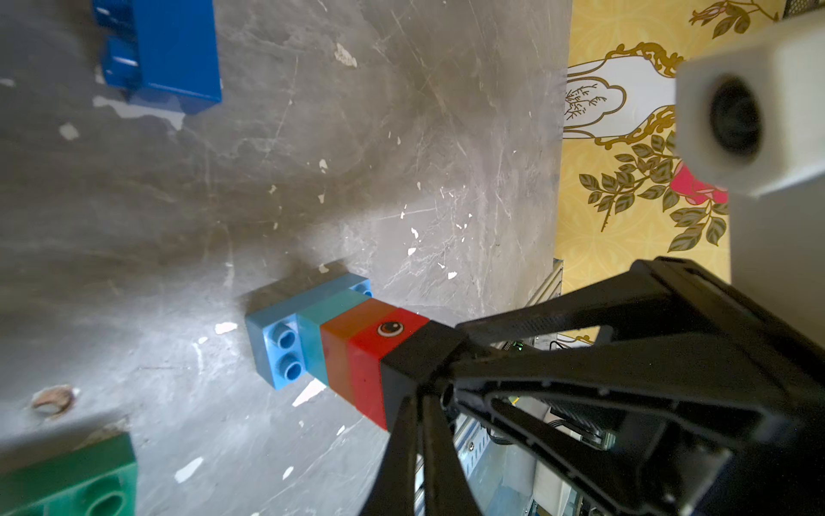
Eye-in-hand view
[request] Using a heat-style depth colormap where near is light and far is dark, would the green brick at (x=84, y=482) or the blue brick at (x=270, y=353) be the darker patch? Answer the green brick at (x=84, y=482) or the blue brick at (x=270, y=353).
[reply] the blue brick
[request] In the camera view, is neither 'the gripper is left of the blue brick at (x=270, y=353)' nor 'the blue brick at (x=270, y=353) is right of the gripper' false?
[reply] no
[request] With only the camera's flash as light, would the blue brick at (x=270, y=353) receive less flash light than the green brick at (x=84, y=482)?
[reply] yes
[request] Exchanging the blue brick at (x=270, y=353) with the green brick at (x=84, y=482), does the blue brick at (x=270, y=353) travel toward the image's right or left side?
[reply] left
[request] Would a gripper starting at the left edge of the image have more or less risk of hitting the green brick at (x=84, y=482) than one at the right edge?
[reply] more
